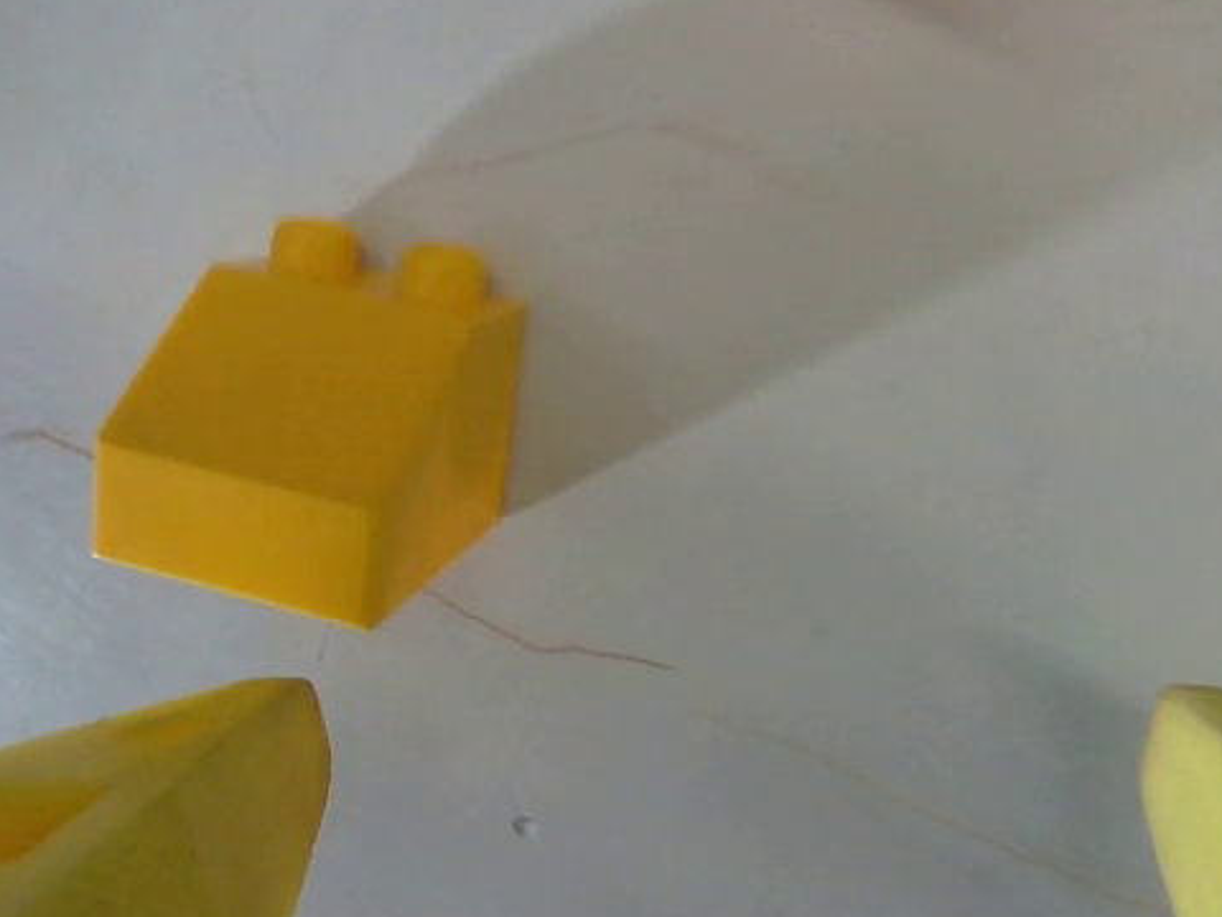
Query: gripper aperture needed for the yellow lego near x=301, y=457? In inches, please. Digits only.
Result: 1.6
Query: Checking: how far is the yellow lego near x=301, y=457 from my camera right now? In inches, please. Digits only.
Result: 3.9
